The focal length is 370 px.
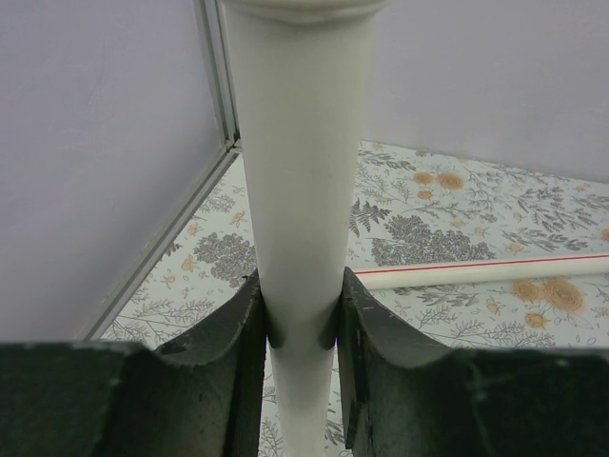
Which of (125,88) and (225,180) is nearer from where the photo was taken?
(125,88)

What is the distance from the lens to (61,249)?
40.0cm

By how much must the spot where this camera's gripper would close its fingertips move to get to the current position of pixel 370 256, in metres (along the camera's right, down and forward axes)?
(0.077, 0.014, 0.317)

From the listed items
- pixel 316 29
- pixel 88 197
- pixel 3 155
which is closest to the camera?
pixel 316 29

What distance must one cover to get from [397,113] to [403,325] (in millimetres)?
557

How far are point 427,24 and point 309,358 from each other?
0.507 m

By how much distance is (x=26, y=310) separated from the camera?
14.70 inches

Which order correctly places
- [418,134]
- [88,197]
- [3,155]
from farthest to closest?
1. [418,134]
2. [88,197]
3. [3,155]

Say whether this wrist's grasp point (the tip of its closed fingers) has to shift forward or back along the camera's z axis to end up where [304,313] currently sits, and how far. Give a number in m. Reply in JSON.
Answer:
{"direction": "back", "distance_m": 0.036}

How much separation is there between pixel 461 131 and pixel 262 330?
0.565m

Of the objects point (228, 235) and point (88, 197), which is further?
point (228, 235)

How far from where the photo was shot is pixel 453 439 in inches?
1.66

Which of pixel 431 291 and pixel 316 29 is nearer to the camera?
pixel 316 29

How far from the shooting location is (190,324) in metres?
0.404

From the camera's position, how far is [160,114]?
513 mm

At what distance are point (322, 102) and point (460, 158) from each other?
1.954 feet

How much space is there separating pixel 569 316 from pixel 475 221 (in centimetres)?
15.9

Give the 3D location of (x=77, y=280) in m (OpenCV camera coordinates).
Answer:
(-0.271, 0.059, 0.430)

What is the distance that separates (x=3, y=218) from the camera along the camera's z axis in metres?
0.333

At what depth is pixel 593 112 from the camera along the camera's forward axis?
507 millimetres

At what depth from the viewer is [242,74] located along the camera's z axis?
0.224 ft

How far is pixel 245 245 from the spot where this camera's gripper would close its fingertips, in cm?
34.2

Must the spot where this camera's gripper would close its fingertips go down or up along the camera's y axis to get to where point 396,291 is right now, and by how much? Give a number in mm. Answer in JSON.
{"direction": "down", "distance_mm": 52}

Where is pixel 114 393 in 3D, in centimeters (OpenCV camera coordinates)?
(-1.7, 1.4, 3.2)

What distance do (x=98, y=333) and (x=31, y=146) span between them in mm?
205

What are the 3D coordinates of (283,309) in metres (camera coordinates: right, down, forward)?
(-0.008, 0.024, 0.113)

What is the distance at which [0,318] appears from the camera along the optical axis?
0.350 metres
